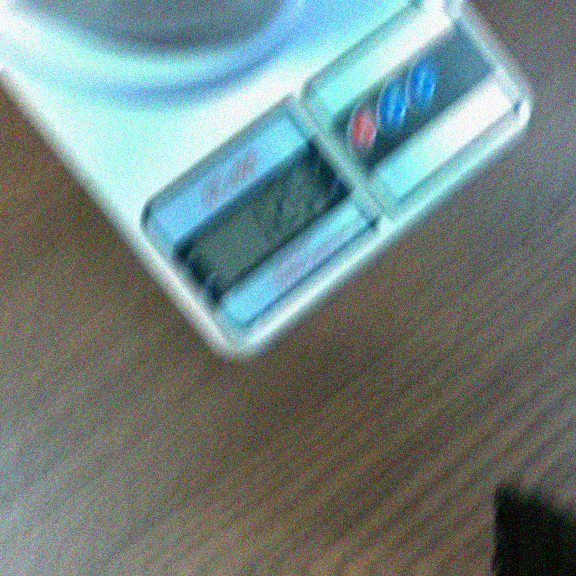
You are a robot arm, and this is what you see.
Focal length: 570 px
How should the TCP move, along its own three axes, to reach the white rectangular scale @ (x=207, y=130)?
0.013 meters to the left / 0.043 meters up / 0.136 meters forward
